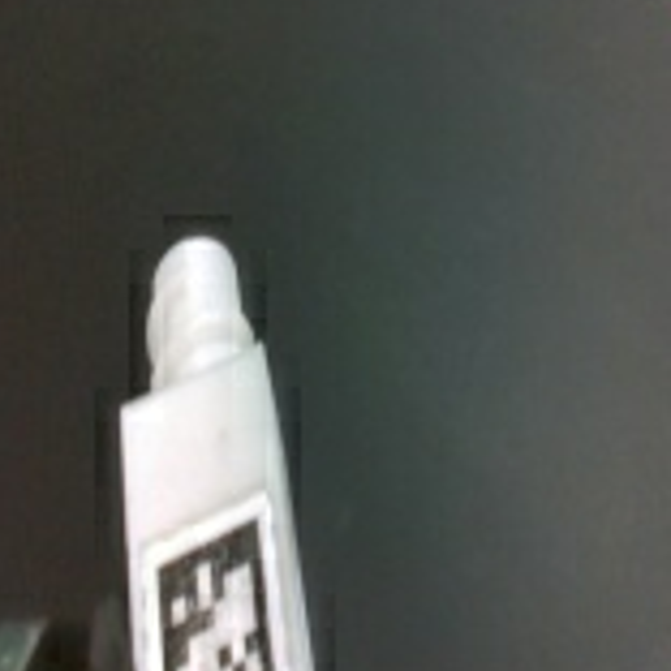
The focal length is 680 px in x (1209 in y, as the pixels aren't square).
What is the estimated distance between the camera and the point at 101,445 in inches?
6.89

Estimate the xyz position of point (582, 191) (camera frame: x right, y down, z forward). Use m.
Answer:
(0.069, -0.023, 0.185)

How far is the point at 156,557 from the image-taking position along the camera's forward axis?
0.129 meters

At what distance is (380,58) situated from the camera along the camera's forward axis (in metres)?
0.208

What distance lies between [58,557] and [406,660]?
0.084 metres

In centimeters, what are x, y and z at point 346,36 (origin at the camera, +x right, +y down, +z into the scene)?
(0.3, -5.3, 21.2)

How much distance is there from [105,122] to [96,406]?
5.6 centimetres

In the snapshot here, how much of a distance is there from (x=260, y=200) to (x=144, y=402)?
65 mm

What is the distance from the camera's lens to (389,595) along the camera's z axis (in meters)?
0.155

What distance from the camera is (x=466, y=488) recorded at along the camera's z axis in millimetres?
162

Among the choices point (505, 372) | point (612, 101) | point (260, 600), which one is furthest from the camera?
point (612, 101)

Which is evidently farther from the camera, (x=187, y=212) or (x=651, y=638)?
(x=187, y=212)

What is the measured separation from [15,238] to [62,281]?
0.060ft

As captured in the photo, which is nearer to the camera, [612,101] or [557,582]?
[557,582]

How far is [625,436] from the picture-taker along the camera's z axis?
16.2cm

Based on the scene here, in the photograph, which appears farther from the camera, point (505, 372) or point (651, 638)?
point (505, 372)

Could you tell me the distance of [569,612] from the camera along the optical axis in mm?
150

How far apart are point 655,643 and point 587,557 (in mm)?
17

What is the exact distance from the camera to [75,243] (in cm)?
19.6

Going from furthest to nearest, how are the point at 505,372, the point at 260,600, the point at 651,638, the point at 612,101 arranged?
1. the point at 612,101
2. the point at 505,372
3. the point at 651,638
4. the point at 260,600

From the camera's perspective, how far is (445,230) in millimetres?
186

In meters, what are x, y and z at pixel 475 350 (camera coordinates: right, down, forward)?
(0.036, 0.002, 0.173)

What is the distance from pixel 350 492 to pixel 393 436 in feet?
0.044
